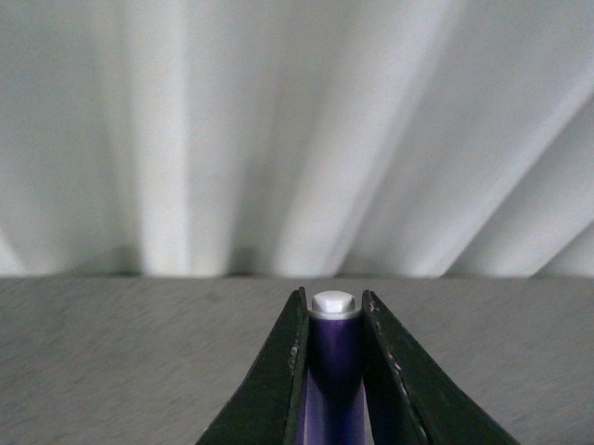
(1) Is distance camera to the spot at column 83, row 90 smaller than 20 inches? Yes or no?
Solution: Yes
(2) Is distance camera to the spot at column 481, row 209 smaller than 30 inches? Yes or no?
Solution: Yes
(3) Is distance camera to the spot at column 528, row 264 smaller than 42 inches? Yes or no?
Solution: Yes
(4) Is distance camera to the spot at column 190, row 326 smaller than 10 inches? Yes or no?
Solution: No
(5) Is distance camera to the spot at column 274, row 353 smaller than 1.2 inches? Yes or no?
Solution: No
